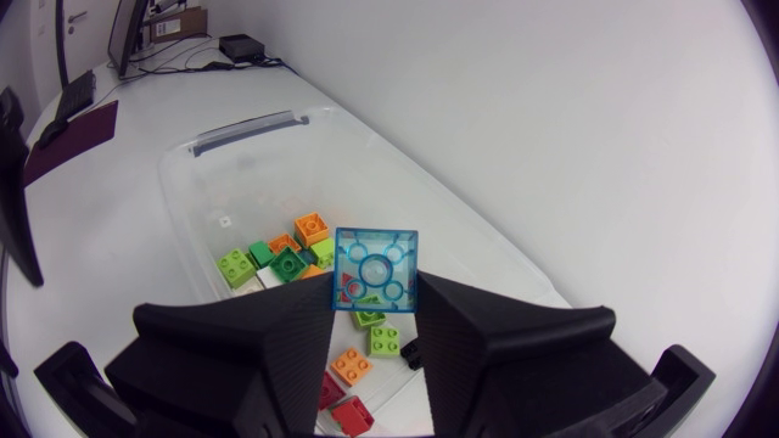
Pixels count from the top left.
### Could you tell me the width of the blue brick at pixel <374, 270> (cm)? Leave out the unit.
3.0

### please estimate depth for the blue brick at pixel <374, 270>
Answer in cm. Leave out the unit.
9.9

